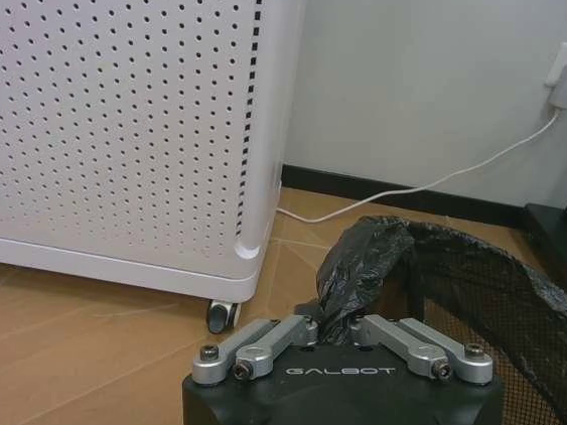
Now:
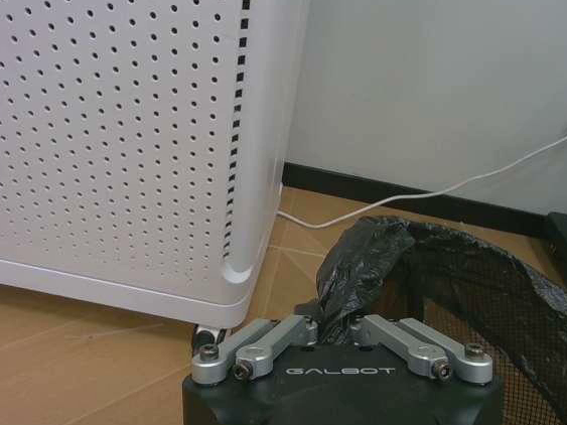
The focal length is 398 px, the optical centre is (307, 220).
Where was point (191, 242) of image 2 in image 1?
[208, 221]
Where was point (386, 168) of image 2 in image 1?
[375, 167]
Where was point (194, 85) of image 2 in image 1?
[214, 82]
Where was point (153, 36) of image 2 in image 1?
[180, 43]
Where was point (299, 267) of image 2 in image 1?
[299, 256]
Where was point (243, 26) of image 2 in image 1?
[254, 34]
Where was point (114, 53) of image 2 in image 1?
[147, 58]
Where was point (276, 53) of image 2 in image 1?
[280, 56]
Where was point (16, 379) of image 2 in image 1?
[51, 351]
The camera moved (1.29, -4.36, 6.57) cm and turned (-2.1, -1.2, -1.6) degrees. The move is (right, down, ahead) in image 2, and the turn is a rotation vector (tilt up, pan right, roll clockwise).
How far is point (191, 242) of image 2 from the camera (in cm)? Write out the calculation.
In image 1: (208, 221)
Lens distortion: small
Without the rotation = (208, 221) rotated by (2.1, 1.2, 1.6) degrees = (217, 204)
Parallax in y = 204 − 242 = -38 px
Pixels from centre = 204 − 220 = -16 px
Depth = (focal length × move down − pixels from centre × move ahead) ÷ parallax = (398 × (-4.36) − (-16) × 6.57) ÷ (-38) = (-1735.28 − (-105.12)) ÷ (-38) = -1630.16 ÷ (-38) = 42.9 cm
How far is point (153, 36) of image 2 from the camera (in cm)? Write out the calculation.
In image 1: (180, 43)
Lens distortion: small
Without the rotation = (180, 43) rotated by (2.1, 1.2, 1.6) degrees = (192, 23)
Parallax in x = 192 − 153 = 39 px
Pixels from centre = 192 − 307 = -115 px
Depth = (focal length × move right − pixels from centre × move ahead) ÷ parallax = (398 × 1.29 − (-115) × 6.57) ÷ 39 = (513.42 − (-755.55)) ÷ 39 = 1268.97 ÷ 39 = 32.5 cm
